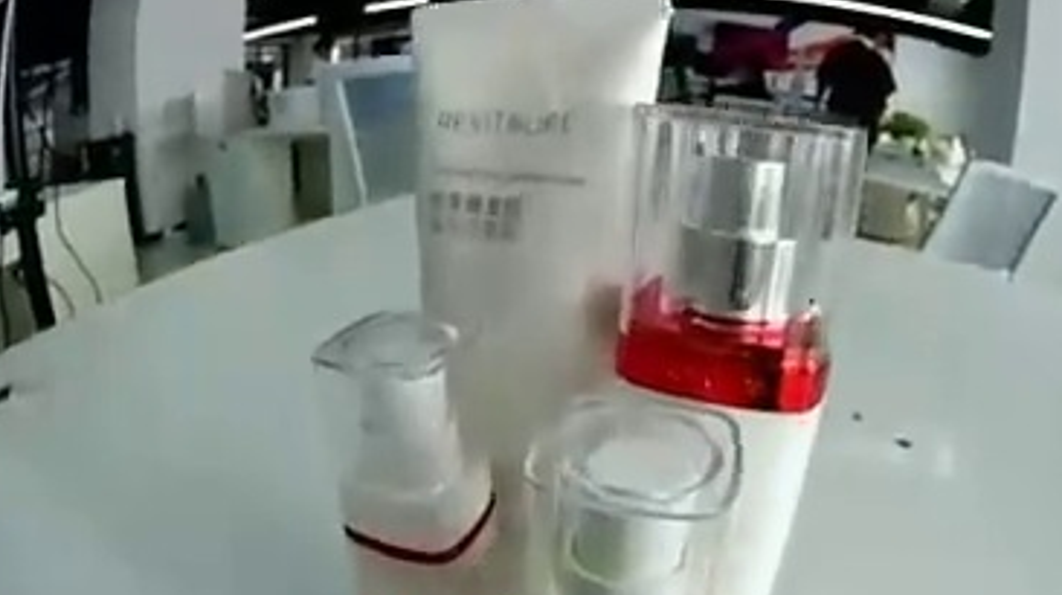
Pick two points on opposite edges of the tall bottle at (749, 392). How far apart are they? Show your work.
Physical span ~ 3.5 cm
Endpoints: (618, 373), (822, 403)
Span in pixels = sqrt((822 - 618)**2 + (403 - 373)**2) = 206 px
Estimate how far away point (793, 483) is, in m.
0.103
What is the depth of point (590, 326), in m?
0.117
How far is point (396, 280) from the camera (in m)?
0.514
